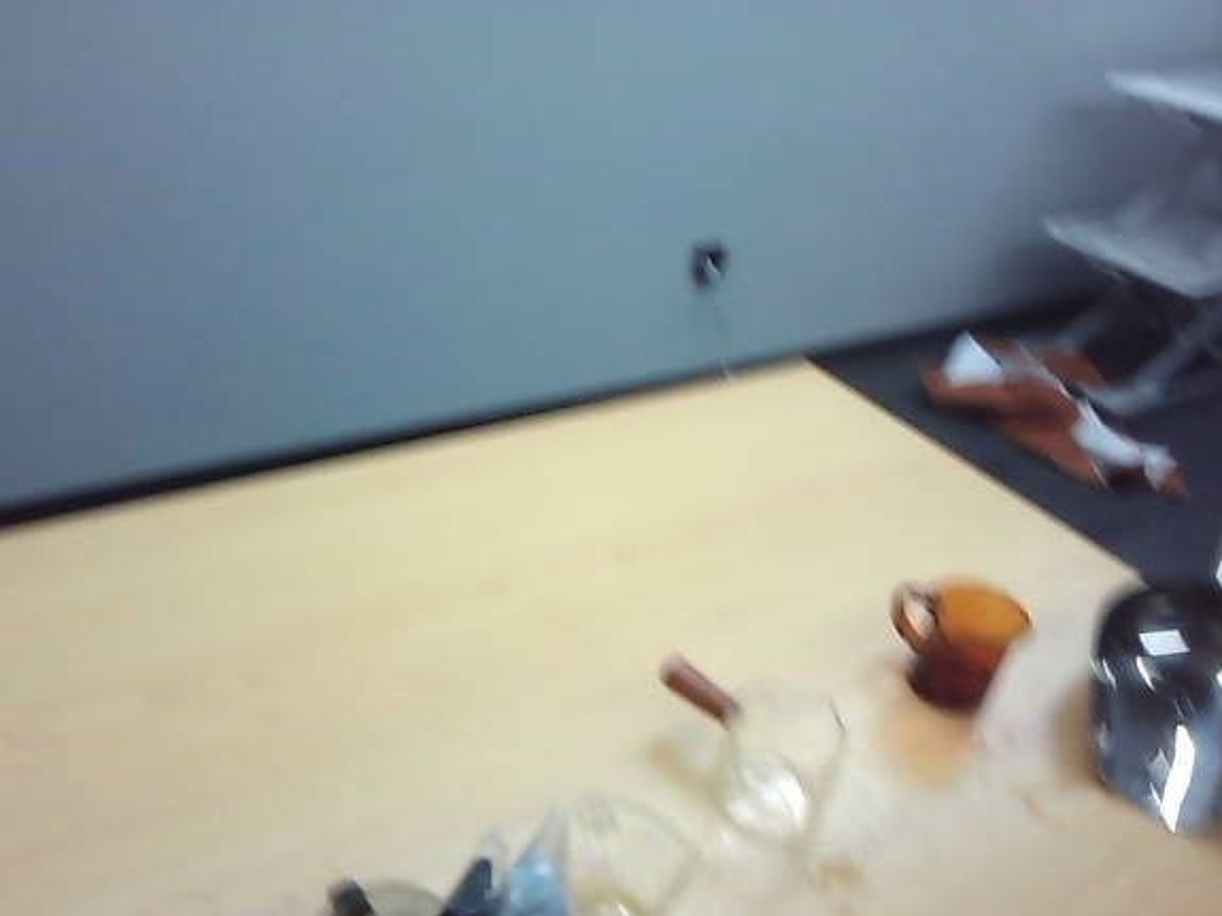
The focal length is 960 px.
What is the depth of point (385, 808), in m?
0.488
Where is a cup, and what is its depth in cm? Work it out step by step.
Pixel: (957, 625)
Opposite edges: (960, 581), (960, 706)
Apparent size = 706 - 581 = 125 px
True size ~ 7.6 cm
Distance from the camera = focal length * true size / apparent size = 960 * 7.6 / 125 = 58.4 cm
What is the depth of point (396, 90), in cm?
163.3
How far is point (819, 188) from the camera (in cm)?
230.6
